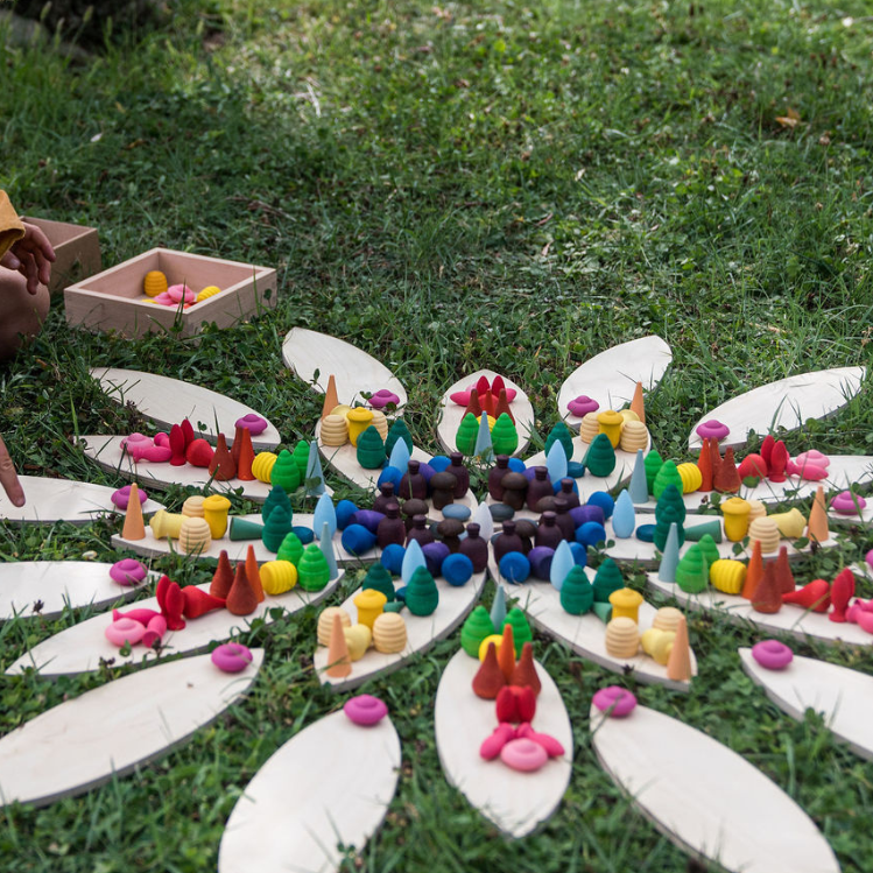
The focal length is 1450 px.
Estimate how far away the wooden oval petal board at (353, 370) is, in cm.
331.2
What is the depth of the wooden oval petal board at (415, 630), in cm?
231.1
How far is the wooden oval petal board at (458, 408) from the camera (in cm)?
307.2
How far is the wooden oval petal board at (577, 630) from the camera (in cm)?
230.9
